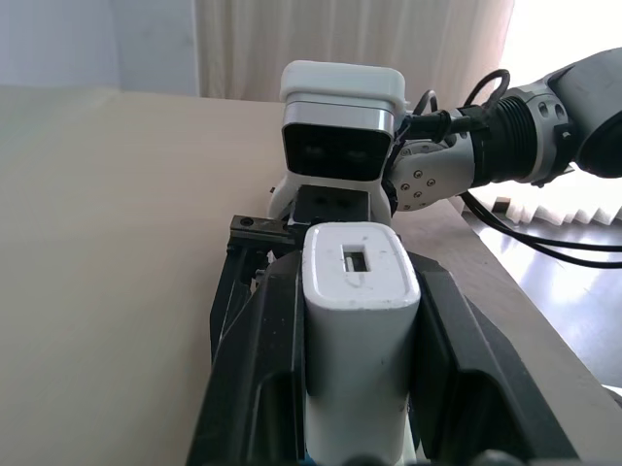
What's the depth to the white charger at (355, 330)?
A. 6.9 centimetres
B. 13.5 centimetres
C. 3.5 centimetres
A

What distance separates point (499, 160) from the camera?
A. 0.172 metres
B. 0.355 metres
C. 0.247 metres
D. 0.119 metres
C

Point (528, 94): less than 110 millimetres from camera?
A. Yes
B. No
B

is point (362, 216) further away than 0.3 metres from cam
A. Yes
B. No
B

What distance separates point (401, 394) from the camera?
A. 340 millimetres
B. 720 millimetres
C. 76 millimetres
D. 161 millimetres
C

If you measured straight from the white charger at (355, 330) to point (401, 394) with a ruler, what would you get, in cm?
1.9 centimetres

